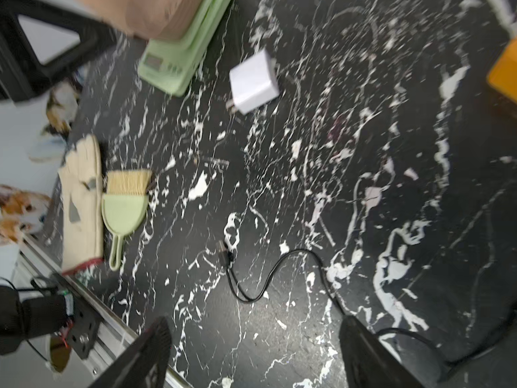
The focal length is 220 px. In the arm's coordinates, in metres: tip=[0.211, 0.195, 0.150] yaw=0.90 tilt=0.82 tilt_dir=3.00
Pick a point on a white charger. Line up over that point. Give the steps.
White charger: pixel (253, 80)
Going straight down, the gripper lands at: (329, 286)
Error right in the image ≈ -0.068 m
Error up in the image ≈ 0.217 m
Image right, in the arm's axes = (cos(yaw), sin(yaw)) = (cos(0.90), sin(0.90)) = (0.622, 0.783)
Image up, in the arm's axes = (-sin(yaw), cos(yaw)) = (-0.783, 0.622)
Move = error right × image right + error up × image up = -0.068 × (0.622, 0.783) + 0.217 × (-0.783, 0.622) = (-0.212, 0.082) m
Target = tip + move = (0.211, 0.195) + (-0.212, 0.082) = (-0.001, 0.277) m
Length of the move = √((-0.212)² + 0.082²) = 0.227 m
Lined up to begin with (within 0.02 m)? 0.227 ≥ 0.02, so no
